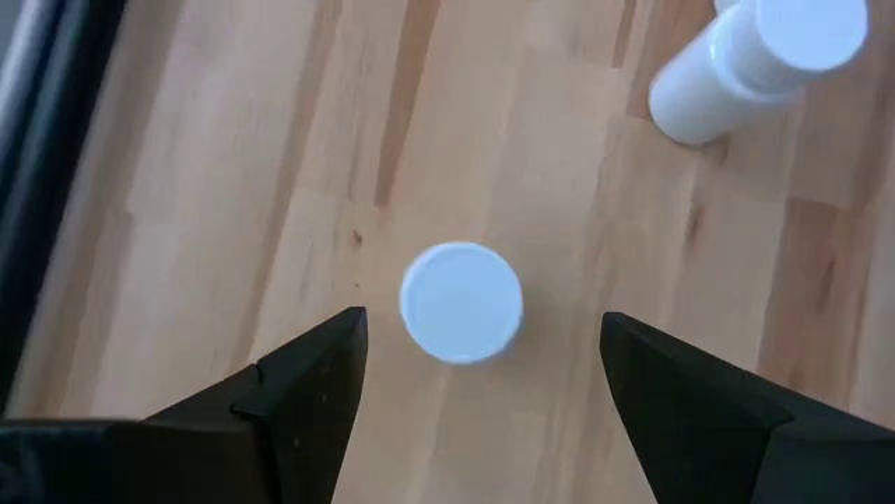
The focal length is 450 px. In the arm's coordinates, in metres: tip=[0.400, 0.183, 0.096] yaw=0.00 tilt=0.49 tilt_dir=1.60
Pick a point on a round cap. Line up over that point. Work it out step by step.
Round cap: pixel (462, 289)
Spot straight below the gripper: (487, 333)
Gap right in the image ≈ -0.007 m
Gap up in the image ≈ 0.012 m
Image right, in the arm's axes = (cos(yaw), sin(yaw)) = (cos(0.00), sin(0.00)) = (1.000, 0.000)
Image up, in the arm's axes = (-sin(yaw), cos(yaw)) = (0.000, 1.000)
Move = gap right × image right + gap up × image up = -0.007 × (1.000, 0.000) + 0.012 × (0.000, 1.000) = (-0.007, 0.012) m
Target = tip + move = (0.400, 0.183) + (-0.007, 0.012) = (0.393, 0.195) m
Distance to move = √((-0.007)² + 0.012²) = 0.014 m
Lined up before the move (within 0.02 m)? 0.014 < 0.02, so yes
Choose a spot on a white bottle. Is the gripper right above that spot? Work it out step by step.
White bottle: pixel (775, 42)
Spot straight below the gripper: (487, 333)
Gap right in the image ≈ 0.091 m
Gap up in the image ≈ 0.088 m
Image right, in the arm's axes = (cos(yaw), sin(yaw)) = (cos(0.00), sin(0.00)) = (1.000, 0.000)
Image up, in the arm's axes = (-sin(yaw), cos(yaw)) = (0.000, 1.000)
Move = gap right × image right + gap up × image up = 0.091 × (1.000, 0.000) + 0.088 × (0.000, 1.000) = (0.091, 0.088) m
Target = tip + move = (0.400, 0.183) + (0.091, 0.088) = (0.491, 0.271) m
Distance to move = √(0.091² + 0.088²) = 0.127 m
Lined up (within 0.02 m)? 0.127 ≥ 0.02, so no
